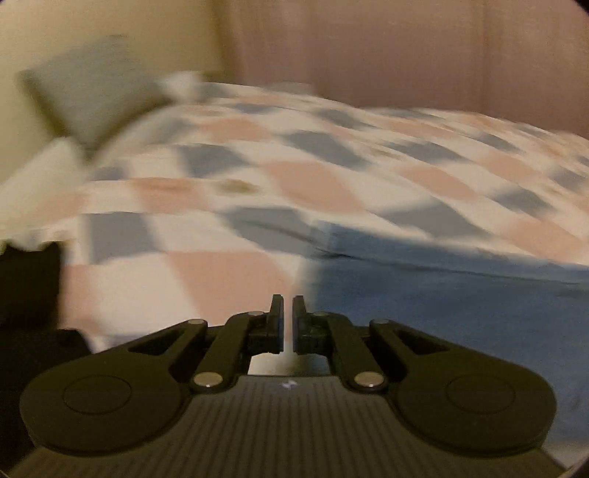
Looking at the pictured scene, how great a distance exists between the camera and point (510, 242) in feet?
1.117

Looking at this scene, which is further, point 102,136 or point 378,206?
point 102,136

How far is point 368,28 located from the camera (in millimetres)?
1076

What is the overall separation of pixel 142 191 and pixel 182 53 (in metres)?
1.028

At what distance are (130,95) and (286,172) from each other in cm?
58.2

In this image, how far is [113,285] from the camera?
28.4 cm

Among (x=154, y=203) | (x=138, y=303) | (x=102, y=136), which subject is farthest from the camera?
(x=102, y=136)

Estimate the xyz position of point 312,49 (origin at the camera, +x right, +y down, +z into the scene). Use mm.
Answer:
(127, -1016, 1251)

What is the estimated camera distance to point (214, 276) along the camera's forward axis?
30.1 centimetres

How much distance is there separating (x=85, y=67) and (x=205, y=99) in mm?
423

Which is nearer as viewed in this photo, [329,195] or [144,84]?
[329,195]

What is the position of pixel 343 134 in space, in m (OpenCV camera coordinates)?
(0.127, -0.236, 0.605)

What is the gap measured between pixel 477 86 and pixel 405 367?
1.637 m

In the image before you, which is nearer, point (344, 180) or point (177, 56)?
point (344, 180)

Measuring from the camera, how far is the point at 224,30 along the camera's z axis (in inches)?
49.34

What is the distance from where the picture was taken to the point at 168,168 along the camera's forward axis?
1.680 feet

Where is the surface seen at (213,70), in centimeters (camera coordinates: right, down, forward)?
(-42.8, -93.0, 131.1)

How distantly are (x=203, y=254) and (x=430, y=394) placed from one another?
0.308 meters

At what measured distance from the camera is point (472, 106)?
1.155 meters

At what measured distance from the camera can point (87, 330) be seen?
0.771ft

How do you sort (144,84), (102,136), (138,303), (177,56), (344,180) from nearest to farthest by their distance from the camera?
(138,303) < (344,180) < (102,136) < (144,84) < (177,56)

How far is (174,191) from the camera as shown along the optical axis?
46.5cm

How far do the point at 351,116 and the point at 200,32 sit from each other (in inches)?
42.40
